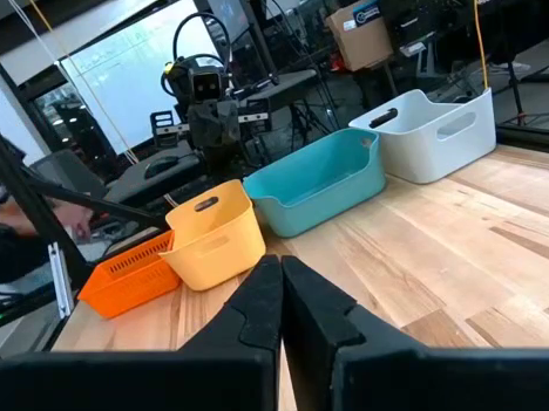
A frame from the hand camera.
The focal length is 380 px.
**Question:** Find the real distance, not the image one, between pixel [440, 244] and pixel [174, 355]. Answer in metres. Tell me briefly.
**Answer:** The estimated distance from pixel [174, 355] to pixel [440, 244] is 0.413 meters.

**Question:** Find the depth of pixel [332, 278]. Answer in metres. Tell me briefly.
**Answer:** The distance from the camera to pixel [332, 278] is 0.429 meters.

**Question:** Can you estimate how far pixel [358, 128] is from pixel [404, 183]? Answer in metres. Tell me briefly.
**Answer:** The distance of pixel [404, 183] from pixel [358, 128] is about 0.117 meters.

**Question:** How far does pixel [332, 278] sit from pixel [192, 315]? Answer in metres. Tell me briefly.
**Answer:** Measured point to point, pixel [192, 315] and pixel [332, 278] are 0.183 meters apart.

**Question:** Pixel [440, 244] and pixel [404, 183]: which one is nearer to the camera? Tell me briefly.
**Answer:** Of pixel [440, 244] and pixel [404, 183], the shallower in depth is pixel [440, 244].

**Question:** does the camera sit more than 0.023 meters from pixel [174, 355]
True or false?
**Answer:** true

